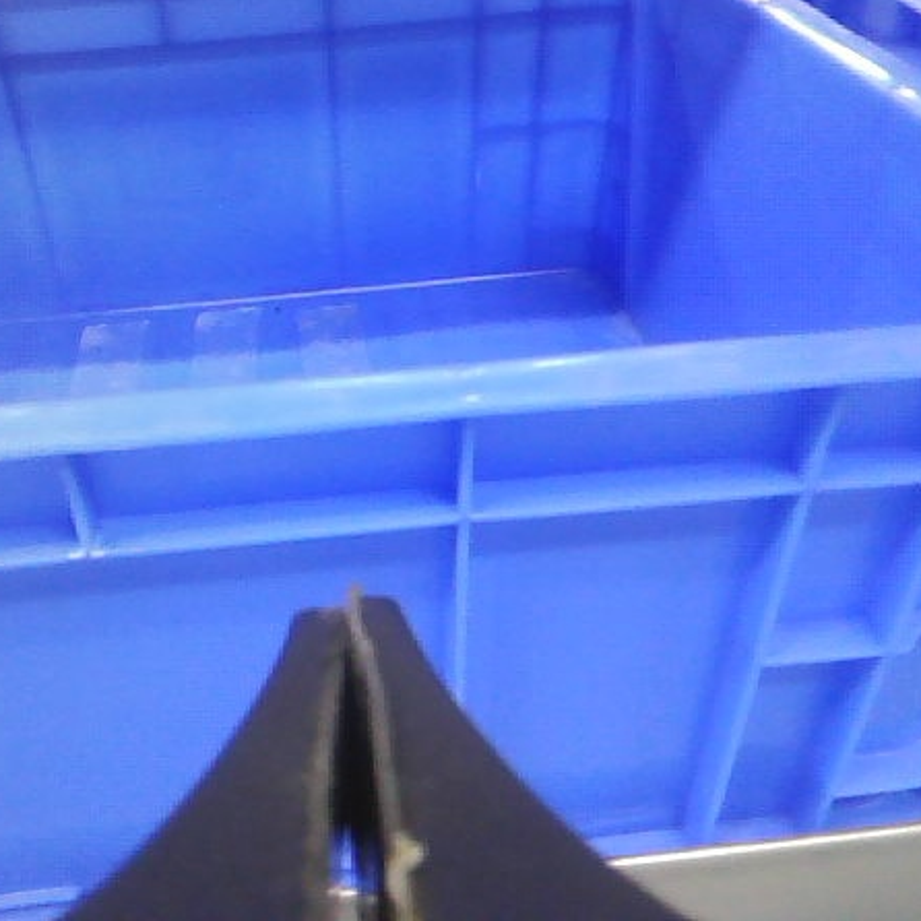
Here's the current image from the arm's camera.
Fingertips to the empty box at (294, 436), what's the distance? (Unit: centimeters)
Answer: 5.7
